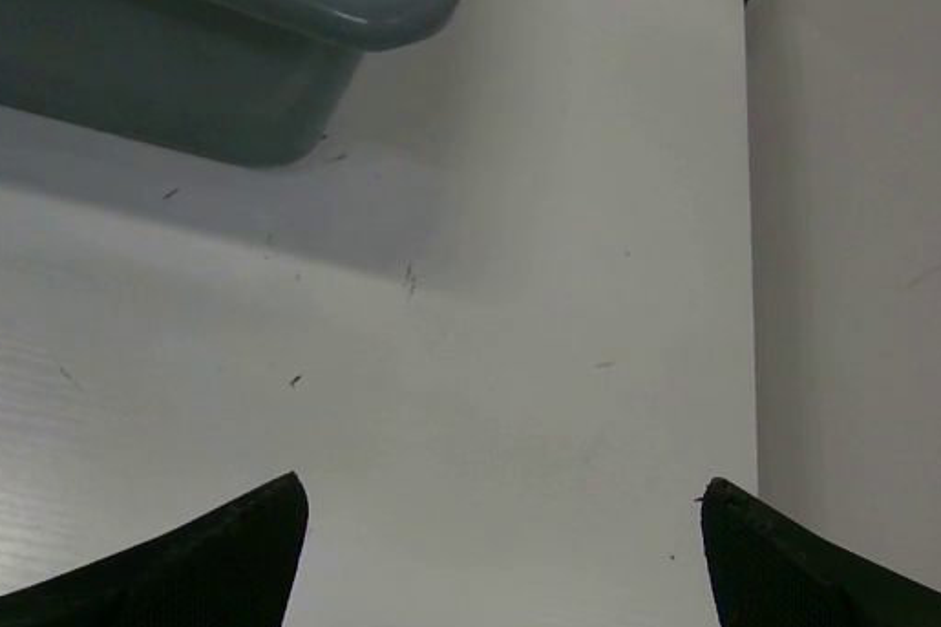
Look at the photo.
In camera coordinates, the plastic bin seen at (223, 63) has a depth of 27.0 centimetres.
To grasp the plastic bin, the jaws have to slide left.
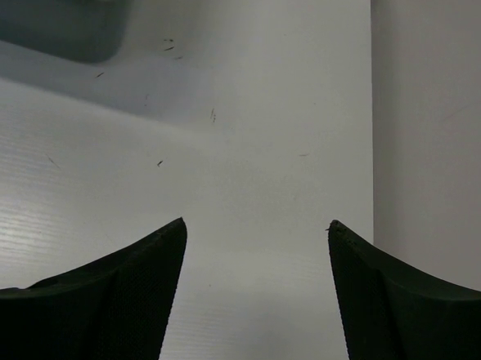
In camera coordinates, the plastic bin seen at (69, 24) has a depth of 30.4 centimetres.
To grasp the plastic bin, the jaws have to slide left.
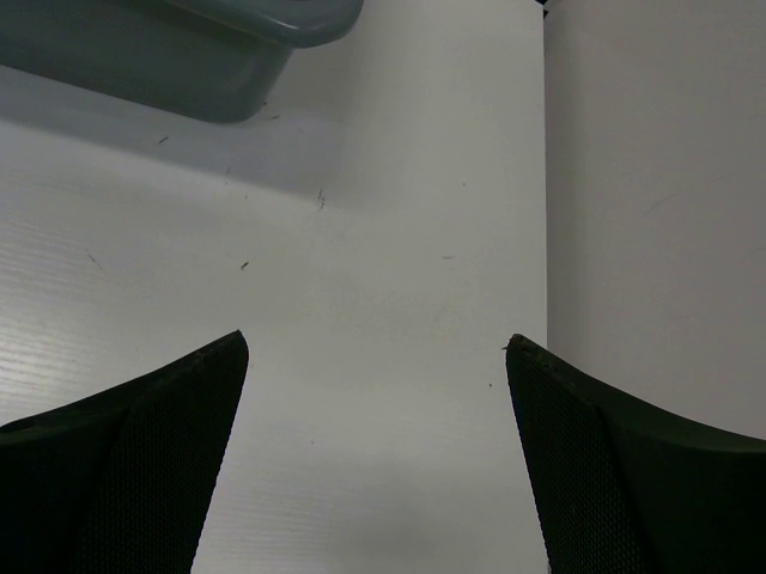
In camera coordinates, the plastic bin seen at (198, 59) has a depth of 27.0 centimetres.
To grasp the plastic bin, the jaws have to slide left.
